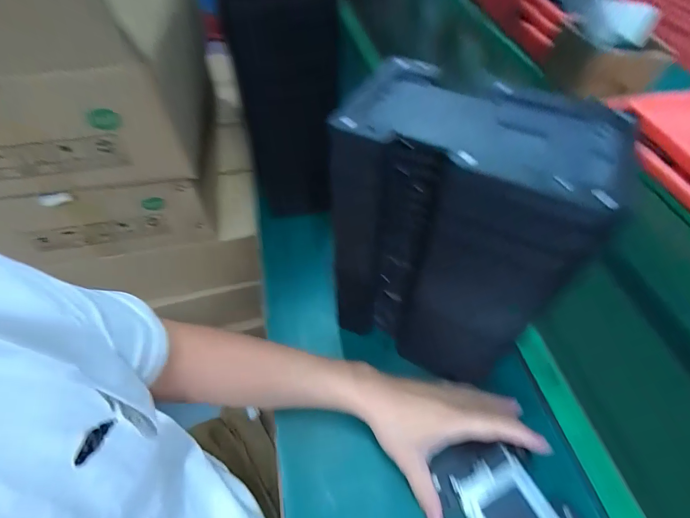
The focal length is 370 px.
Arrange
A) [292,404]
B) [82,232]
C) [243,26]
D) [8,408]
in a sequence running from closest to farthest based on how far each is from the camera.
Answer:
[8,408] < [243,26] < [292,404] < [82,232]

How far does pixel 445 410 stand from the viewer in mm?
361

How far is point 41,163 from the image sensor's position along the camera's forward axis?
0.41m

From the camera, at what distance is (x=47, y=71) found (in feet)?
1.33

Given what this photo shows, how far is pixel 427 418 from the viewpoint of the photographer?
0.36 meters

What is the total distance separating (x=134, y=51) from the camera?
1.110 ft

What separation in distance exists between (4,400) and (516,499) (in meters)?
0.41

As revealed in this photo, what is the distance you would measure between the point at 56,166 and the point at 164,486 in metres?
0.37

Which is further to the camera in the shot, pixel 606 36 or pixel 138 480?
pixel 606 36

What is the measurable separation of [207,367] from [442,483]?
0.27 metres

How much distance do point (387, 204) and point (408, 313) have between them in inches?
6.01

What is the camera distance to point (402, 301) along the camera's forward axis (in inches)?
15.70

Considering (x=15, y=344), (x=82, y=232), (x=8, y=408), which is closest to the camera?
(x=8, y=408)

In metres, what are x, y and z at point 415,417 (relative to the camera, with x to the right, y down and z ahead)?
(0.071, 0.158, 0.365)

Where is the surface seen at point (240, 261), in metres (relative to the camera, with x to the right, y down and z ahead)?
(-0.194, 0.004, 0.679)

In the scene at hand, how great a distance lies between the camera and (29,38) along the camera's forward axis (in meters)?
0.39

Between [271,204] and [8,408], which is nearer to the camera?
[8,408]

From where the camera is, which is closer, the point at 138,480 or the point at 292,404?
the point at 138,480

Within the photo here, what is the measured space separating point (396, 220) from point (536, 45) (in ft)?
3.08

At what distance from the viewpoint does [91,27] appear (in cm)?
33.8

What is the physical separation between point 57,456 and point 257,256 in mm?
478

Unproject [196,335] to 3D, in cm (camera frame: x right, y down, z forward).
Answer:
(-16.2, 8.3, 40.2)

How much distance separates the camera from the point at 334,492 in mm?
363
